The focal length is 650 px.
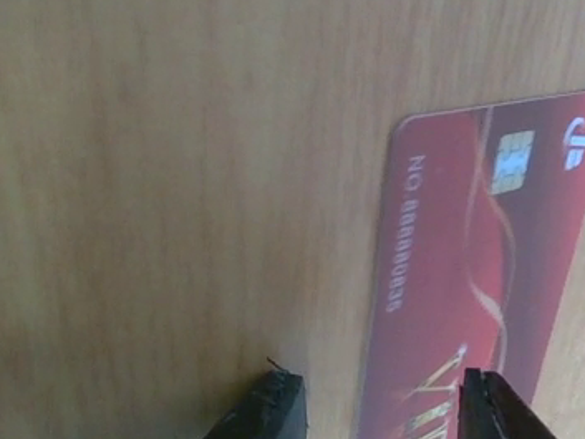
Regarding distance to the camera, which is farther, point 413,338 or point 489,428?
point 413,338

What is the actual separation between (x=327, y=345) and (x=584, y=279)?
0.071 meters

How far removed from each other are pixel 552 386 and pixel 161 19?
5.17 inches

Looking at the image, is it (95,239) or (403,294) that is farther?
(403,294)

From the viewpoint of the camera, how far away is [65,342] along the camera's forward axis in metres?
0.075

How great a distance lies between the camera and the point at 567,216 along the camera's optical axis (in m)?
0.123

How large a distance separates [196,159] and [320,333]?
0.122 feet

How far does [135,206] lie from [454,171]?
0.163ft

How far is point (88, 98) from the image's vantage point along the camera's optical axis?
64mm

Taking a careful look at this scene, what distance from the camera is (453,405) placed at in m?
0.130

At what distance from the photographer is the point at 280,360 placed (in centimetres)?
9.6

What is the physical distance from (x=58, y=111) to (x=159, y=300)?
0.026 metres

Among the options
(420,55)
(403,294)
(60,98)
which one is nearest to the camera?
(60,98)

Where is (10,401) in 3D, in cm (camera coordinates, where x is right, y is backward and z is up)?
(-3.0, -7.5, -1.9)

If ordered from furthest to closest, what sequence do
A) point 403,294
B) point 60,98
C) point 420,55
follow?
point 403,294 > point 420,55 > point 60,98

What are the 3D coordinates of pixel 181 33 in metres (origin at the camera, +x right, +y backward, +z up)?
(-0.011, -0.066, 0.019)

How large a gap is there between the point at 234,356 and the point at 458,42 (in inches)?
2.08

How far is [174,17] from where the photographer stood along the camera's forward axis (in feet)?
0.213

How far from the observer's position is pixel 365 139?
85 mm

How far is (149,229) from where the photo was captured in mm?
74

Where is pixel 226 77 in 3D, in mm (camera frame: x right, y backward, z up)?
(-7, -71, 15)

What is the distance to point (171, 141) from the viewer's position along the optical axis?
0.071 metres

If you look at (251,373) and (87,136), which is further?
(251,373)
